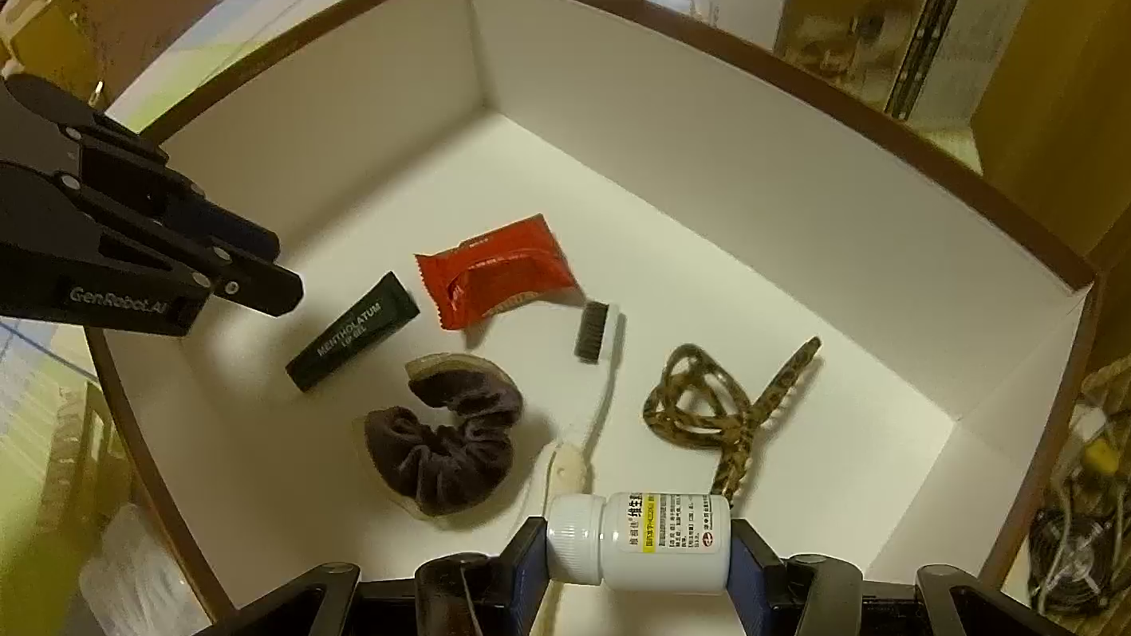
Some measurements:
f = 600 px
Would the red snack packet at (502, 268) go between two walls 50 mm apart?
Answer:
Yes.
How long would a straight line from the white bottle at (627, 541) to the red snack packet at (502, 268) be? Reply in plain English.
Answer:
Straight line: 166 mm.
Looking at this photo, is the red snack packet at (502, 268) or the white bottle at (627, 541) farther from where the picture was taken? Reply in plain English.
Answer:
The red snack packet lies farther out.
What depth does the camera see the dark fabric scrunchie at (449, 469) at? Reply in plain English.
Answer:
I'd say 209 mm.
